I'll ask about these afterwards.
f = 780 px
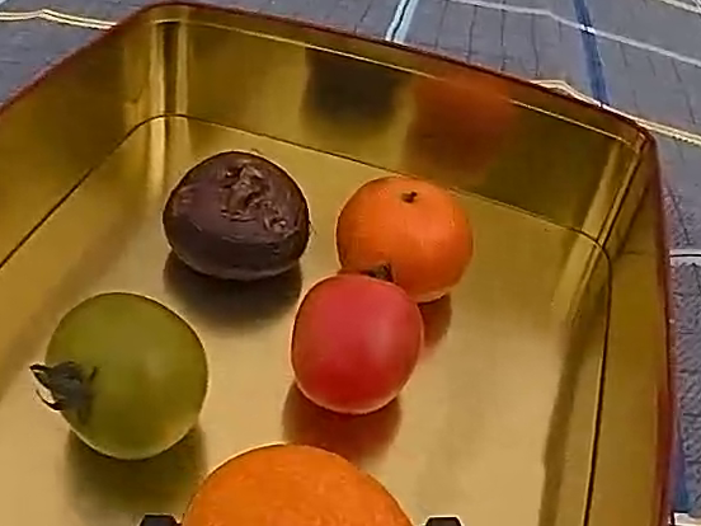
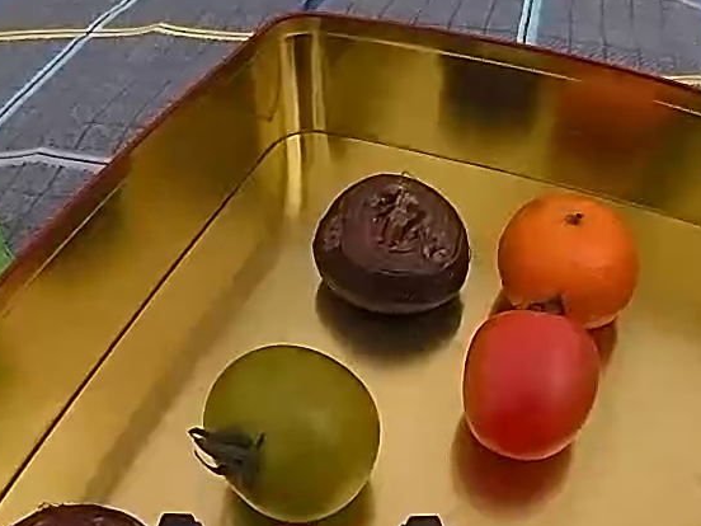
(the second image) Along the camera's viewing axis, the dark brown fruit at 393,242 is 20.0 centimetres out.
